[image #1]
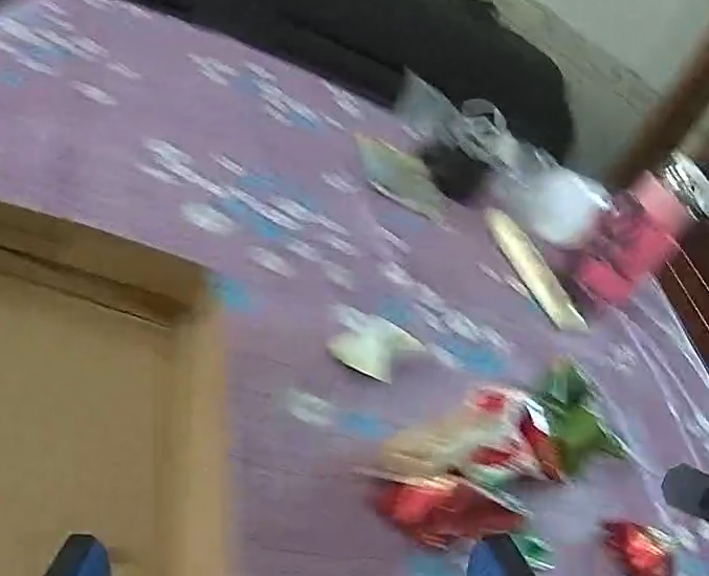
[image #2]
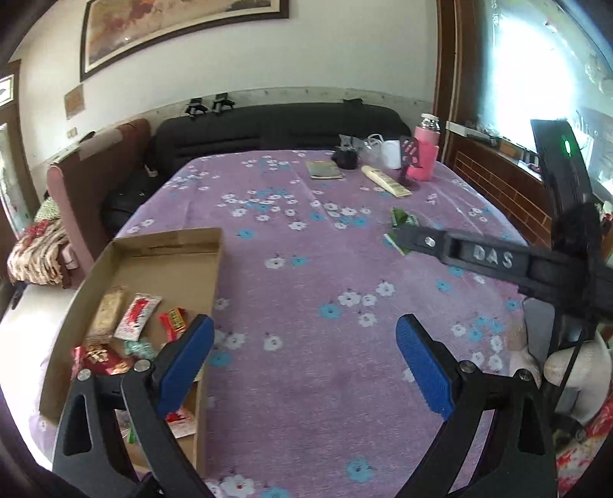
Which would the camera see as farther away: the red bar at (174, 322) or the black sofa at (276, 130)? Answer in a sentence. The more distant is the black sofa.
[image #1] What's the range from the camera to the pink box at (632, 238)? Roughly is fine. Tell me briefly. 0.62 m from the camera.
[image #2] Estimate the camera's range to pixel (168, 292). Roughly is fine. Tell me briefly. Depth: 0.26 m.
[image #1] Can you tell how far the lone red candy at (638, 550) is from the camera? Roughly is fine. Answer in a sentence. I'd say 0.35 m.
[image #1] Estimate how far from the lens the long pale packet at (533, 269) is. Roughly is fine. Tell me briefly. 0.59 m.
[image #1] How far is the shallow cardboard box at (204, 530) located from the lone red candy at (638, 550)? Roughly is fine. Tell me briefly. Estimated: 0.28 m.
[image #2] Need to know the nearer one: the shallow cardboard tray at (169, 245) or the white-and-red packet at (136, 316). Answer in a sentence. The white-and-red packet is closer to the camera.
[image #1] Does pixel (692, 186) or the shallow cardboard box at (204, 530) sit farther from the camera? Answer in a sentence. Pixel (692, 186) is the more distant one.
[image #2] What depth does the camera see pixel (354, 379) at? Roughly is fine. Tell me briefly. 0.19 m.
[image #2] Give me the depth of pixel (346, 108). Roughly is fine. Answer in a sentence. Its depth is about 1.37 m.
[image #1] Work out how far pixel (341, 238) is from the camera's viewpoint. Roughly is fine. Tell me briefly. Depth: 0.47 m.
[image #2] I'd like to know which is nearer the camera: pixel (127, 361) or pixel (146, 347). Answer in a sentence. Pretty sure it's pixel (127, 361).
